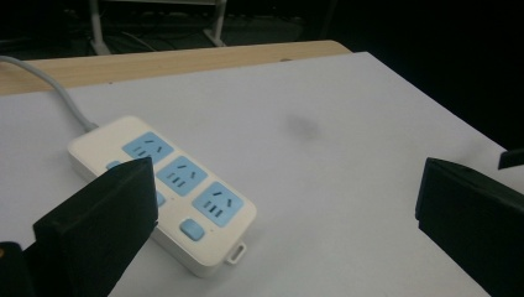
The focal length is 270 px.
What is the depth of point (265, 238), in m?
0.254
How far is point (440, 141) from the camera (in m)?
0.474
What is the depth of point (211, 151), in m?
0.308
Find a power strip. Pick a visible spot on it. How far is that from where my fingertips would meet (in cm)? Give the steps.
Where the fingertips would meet: pixel (284, 166), depth ≈ 11.4 cm
Power strip: pixel (167, 188), depth ≈ 22.6 cm
Ahead = object depth - fingertip depth = 22.6 - 11.4 = 11.2 cm
Right of the fingertips ≈ -9.0 cm
Down from the fingertips ≈ 2.6 cm
Total distance = sqrt(ahead^2 + right^2 + down^2) = sqrt(11.2^2 + (-9.0)^2 + 2.6^2) = 14.6 cm
